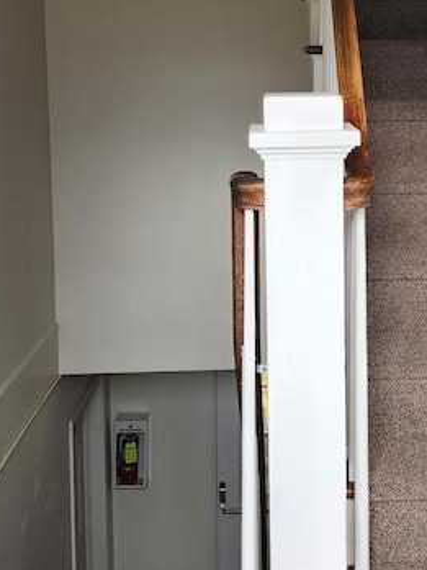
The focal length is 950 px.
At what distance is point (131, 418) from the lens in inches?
211

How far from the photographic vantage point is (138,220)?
4311 mm

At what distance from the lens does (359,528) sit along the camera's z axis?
187 cm

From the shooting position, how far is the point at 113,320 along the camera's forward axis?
4.41 meters

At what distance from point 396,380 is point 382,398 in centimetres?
5

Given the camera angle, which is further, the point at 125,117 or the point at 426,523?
the point at 125,117

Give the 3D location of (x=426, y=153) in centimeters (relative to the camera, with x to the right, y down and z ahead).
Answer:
(61, -38, 267)

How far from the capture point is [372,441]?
216 cm

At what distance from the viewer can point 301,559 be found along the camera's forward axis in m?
1.73

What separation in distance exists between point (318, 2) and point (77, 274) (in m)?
1.99

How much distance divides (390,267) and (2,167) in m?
1.71

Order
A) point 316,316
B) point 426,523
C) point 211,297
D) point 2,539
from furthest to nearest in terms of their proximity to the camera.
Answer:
point 211,297 → point 2,539 → point 426,523 → point 316,316

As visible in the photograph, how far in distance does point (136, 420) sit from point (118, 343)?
1.02m

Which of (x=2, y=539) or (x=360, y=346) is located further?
(x=2, y=539)

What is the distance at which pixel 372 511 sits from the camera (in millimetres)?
2021

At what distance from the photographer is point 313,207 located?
1.60m

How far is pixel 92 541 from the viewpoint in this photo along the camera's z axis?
5.35m

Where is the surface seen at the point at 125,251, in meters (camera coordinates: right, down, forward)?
(-0.39, -0.16, 4.33)

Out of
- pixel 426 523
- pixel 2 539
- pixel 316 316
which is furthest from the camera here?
pixel 2 539

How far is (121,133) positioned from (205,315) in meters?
0.90

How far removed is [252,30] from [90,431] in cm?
234

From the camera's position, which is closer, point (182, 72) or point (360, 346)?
point (360, 346)

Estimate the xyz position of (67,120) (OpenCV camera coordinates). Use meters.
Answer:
(-0.63, -0.72, 4.20)
